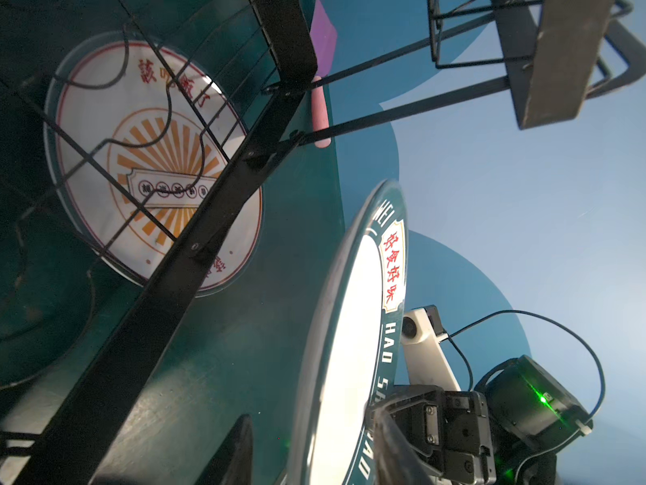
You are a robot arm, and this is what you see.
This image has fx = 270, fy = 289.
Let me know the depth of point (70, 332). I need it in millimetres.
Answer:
153 mm.
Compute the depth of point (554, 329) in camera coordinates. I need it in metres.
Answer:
0.495 m.
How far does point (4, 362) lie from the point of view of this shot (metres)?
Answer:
0.127 m.
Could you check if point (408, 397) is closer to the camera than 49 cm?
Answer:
Yep.
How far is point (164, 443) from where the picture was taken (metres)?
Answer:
0.196 m.
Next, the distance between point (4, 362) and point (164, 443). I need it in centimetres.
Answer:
12.0 cm.
